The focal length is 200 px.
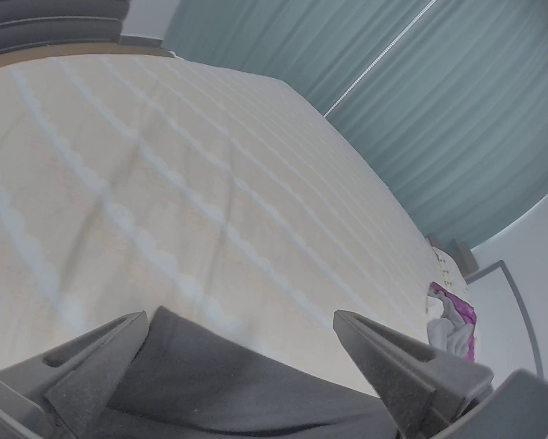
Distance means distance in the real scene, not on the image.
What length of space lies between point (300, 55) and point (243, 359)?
1.609 meters

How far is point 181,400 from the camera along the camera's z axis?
100mm

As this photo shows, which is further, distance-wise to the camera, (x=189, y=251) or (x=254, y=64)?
(x=254, y=64)

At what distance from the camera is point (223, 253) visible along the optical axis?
0.195 meters

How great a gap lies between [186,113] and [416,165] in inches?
61.04

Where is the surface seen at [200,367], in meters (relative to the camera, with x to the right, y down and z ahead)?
(-0.050, 0.108, 0.120)

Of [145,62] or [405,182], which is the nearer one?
[145,62]

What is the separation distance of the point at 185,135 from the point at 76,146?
14.6 centimetres

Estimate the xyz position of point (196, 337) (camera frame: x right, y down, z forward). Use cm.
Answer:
(-5.4, 8.8, 13.0)

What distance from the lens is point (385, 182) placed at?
1418 mm

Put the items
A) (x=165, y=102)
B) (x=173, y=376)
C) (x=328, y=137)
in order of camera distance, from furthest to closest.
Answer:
(x=328, y=137) > (x=165, y=102) > (x=173, y=376)

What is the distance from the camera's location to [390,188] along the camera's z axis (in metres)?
1.432

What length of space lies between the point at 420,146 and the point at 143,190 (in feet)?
5.327

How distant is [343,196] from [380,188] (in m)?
0.578

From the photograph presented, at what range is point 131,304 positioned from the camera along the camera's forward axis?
117mm

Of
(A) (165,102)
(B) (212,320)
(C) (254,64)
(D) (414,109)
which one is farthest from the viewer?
(C) (254,64)

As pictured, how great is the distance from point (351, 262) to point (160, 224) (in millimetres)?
317

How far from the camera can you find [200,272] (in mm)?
168

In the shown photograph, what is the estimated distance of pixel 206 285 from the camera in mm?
166

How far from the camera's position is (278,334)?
7.37 inches

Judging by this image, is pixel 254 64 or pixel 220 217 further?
pixel 254 64

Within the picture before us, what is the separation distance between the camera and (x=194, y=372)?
4.55 inches

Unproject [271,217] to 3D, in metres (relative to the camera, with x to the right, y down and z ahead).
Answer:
(-0.004, -0.002, 0.274)
